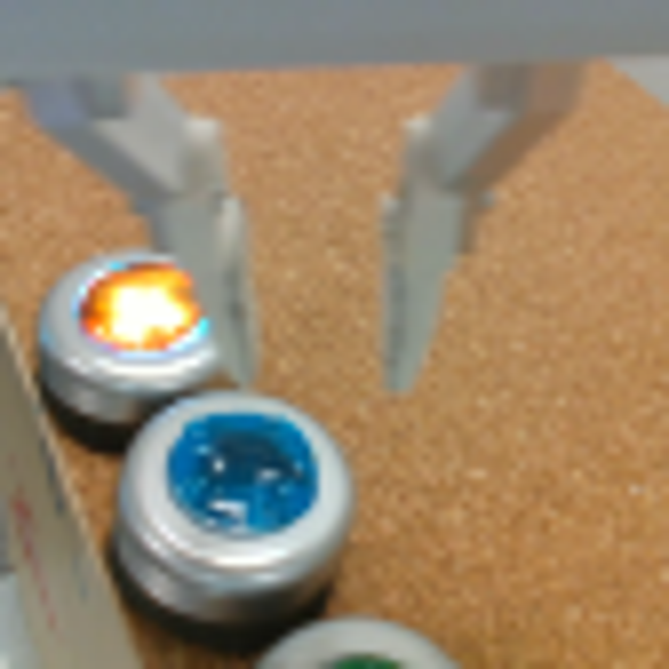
**Locate the green button and estimate the distance from the camera (cm).**
370,649, 21 centimetres

**Estimate the camera's range to point 362,83. Measure in cm. Roughly is fine. Tell me briefly.**
Around 49 centimetres.

**How far apart, point to point, are the orange button @ 139,322 and point 561,418? Measure in cm. Roughly is fine. Tell me briefly.**
Straight line: 17 centimetres.

